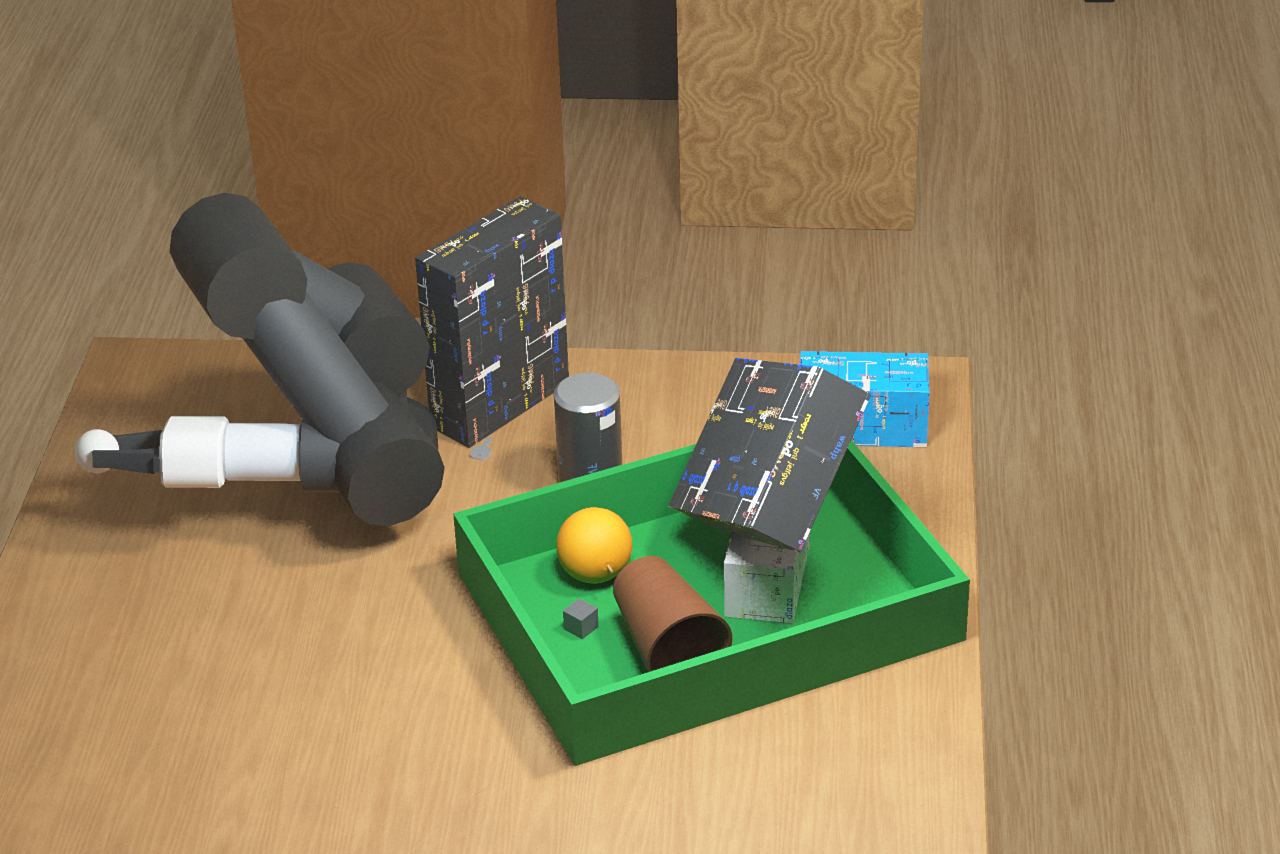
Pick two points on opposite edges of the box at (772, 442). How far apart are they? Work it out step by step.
Physical size ≈ 16.6 cm
Endpoints: (733, 531), (807, 366)
Size in pixels = sqrt((807 - 733)^2 + (531 - 366)^2) = 181 px
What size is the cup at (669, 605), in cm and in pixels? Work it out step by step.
Physical size ≈ 10.4 cm
Endpoints: (647, 556), (692, 658)
Size in pixels = sqrt((692 - 647)^2 + (658 - 556)^2) = 111 px
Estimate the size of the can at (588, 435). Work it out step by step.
Physical size ≈ 10.0 cm
Endpoints: (585, 373), (590, 473)
Size in pixels = sqrt((590 - 585)^2 + (473 - 373)^2) = 100 px
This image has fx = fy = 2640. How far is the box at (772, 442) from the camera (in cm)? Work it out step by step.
Distance from the camera = focal length * physical size / size in pixels = 2640 * 16.6 / 181 = 242.1 cm
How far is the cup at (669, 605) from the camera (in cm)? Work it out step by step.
Distance from the camera = focal length * physical size / size in pixels = 2640 * 10.4 / 111 = 247.4 cm
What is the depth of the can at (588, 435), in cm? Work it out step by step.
Distance from the camera = focal length * physical size / size in pixels = 2640 * 10.0 / 100 = 264.0 cm
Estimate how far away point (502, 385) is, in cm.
275.8
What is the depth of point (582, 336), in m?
4.043
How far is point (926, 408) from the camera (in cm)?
270.9
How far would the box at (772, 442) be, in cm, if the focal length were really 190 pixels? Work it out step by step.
Distance from the camera = focal length * physical size / size in pixels = 190 * 16.6 / 181 = 17.4 cm
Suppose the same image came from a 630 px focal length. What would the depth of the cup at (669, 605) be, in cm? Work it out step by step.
Distance from the camera = focal length * physical size / size in pixels = 630 * 10.4 / 111 = 59.0 cm
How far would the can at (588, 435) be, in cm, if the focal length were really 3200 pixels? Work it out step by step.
Distance from the camera = focal length * physical size / size in pixels = 3200 * 10.0 / 100 = 320.0 cm
